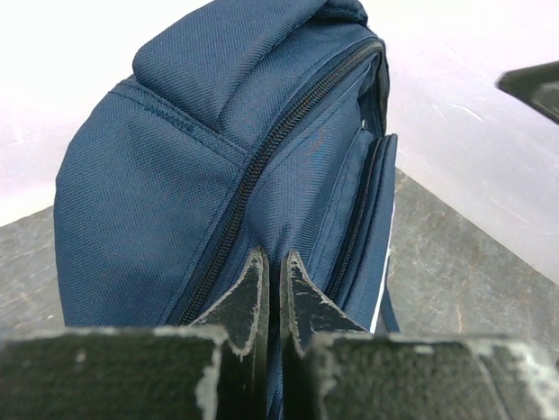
Hey, which is nearer the camera, the spot at pixel (235, 86) or the spot at pixel (509, 151)?

spot at pixel (235, 86)

Is the spot at pixel (285, 260) nearer to the point the photo was taken from than the spot at pixel (28, 195)? Reply YES or NO.

YES.

What's the distance from my viewpoint to the spot at pixel (507, 124) (centimetres)?

67.3

What distance is the spot at pixel (238, 137) from the camera at (centimetres)?

14.5

How far away from the viewer does the spot at pixel (545, 105) sit (centimetres)?

23.5

What's the as-the-crow-flies distance from the spot at pixel (285, 260) to the spot at pixel (507, 124) (centimetres)?

69.4

